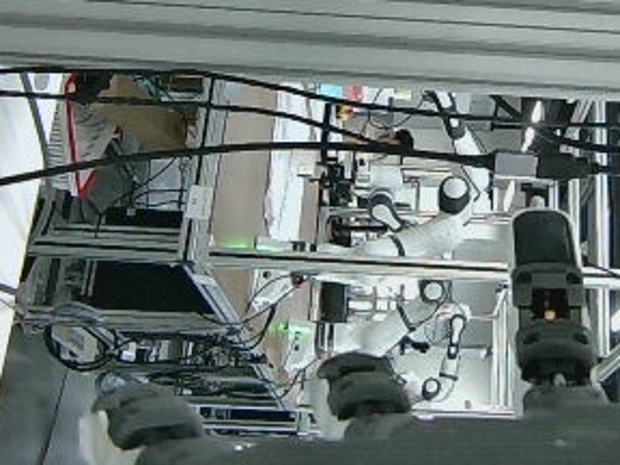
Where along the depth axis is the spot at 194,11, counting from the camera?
Around 589mm.
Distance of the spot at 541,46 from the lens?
Around 567mm.
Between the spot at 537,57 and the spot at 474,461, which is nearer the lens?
The spot at 474,461 is in front.
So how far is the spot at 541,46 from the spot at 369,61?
102mm
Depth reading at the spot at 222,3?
The camera is 589mm from the spot at 222,3.
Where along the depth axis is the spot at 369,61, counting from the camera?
Maybe 582mm.
